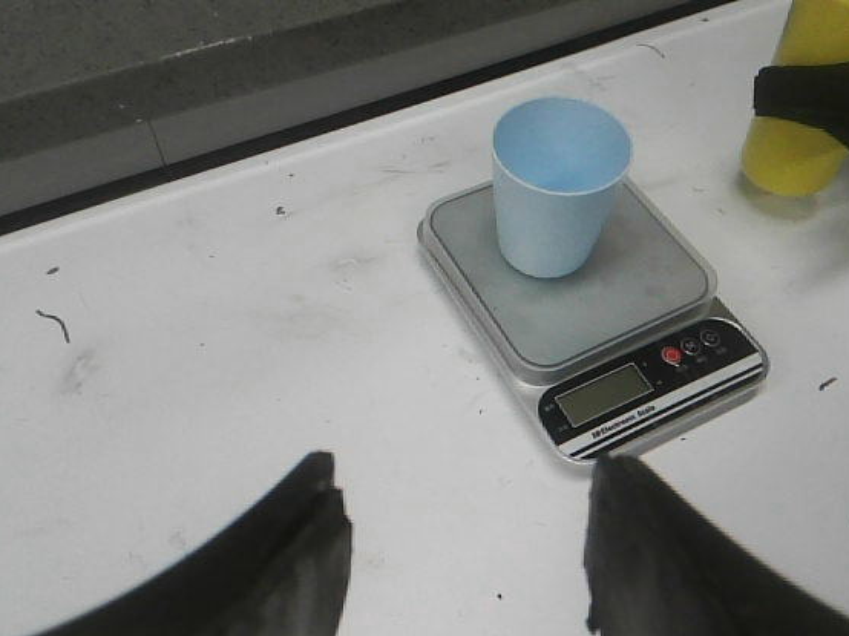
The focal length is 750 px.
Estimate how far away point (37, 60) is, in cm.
45.1
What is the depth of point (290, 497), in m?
0.103
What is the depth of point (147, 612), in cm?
7.4
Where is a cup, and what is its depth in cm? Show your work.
Position in the image: (563, 152)
Edge pixels: (560, 98), (565, 274)
Apparent size = √((565 − 560)² + (274 − 98)²) = 176 px
Physical size ≈ 9.8 cm
Depth = focal length × physical size / apparent size = 750 × 9.8 / 176 = 41.8 cm
